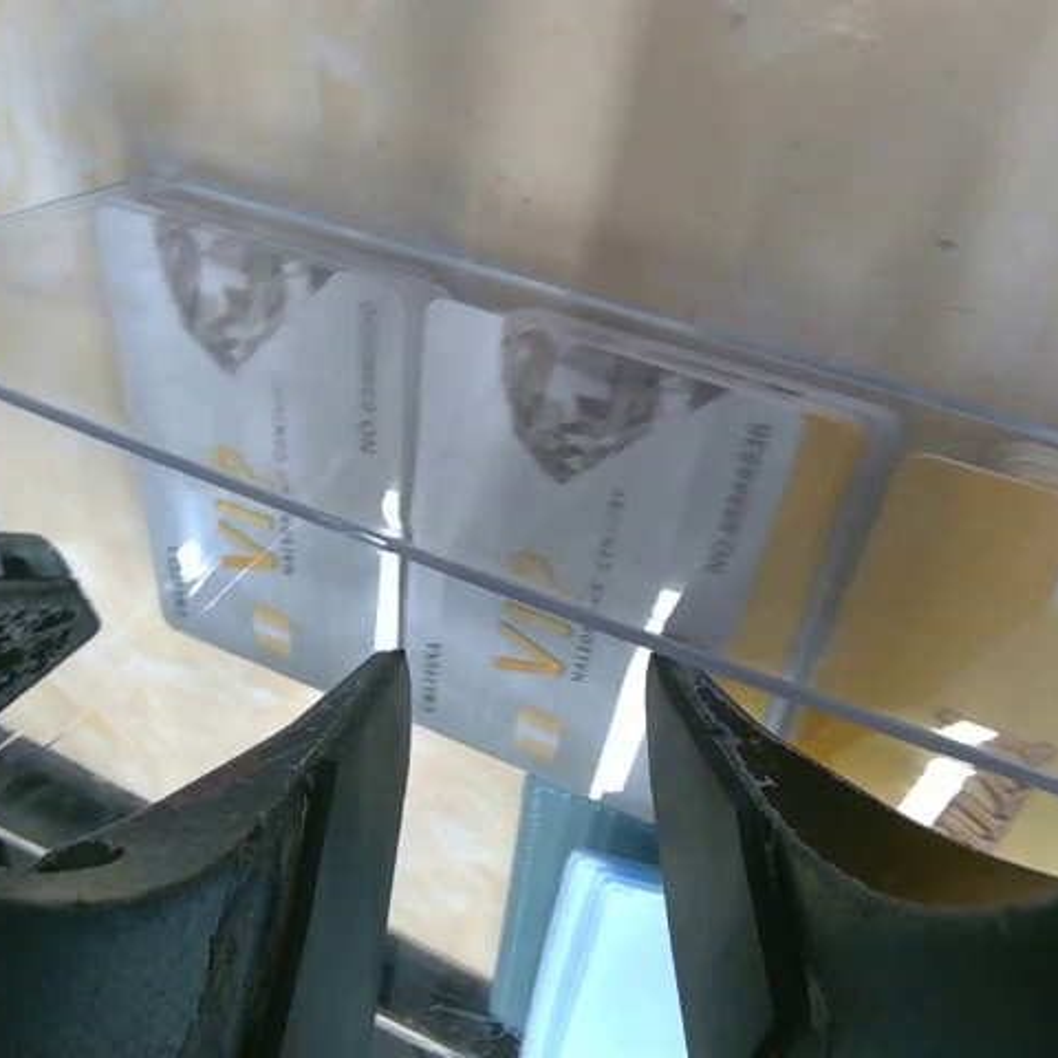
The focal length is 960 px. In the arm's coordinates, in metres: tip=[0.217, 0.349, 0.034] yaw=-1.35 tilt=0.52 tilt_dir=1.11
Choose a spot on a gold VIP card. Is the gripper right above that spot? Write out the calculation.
Gold VIP card: pixel (263, 336)
Spot straight below the gripper: (549, 637)
Offset right in the image ≈ -0.047 m
Offset up in the image ≈ 0.045 m
Image right, in the arm's axes = (cos(yaw), sin(yaw)) = (cos(-1.35), sin(-1.35)) = (0.219, -0.976)
Image up, in the arm's axes = (-sin(yaw), cos(yaw)) = (0.976, 0.219)
Move = offset right × image right + offset up × image up = -0.047 × (0.219, -0.976) + 0.045 × (0.976, 0.219) = (0.034, 0.056) m
New position = tip + move = (0.217, 0.349) + (0.034, 0.056) = (0.251, 0.405) m
Length of the move = √(0.034² + 0.056²) = 0.066 m
Lined up (within 0.02 m)? 0.066 ≥ 0.02, so no
